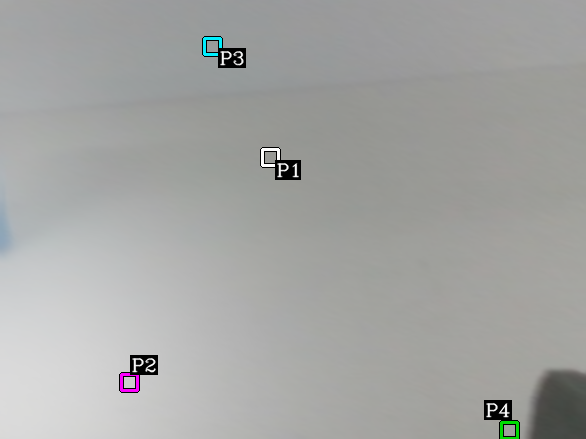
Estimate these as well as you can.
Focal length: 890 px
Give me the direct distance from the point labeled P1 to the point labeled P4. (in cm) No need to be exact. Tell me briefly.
Straight line: 26 cm.
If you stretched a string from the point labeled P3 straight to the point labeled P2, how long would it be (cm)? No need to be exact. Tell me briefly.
Close to 31 cm.
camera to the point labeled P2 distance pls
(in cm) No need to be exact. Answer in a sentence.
Its depth is about 38 cm.
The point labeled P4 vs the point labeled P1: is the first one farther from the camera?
No
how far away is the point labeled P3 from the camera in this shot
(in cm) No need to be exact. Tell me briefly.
Close to 62 cm.
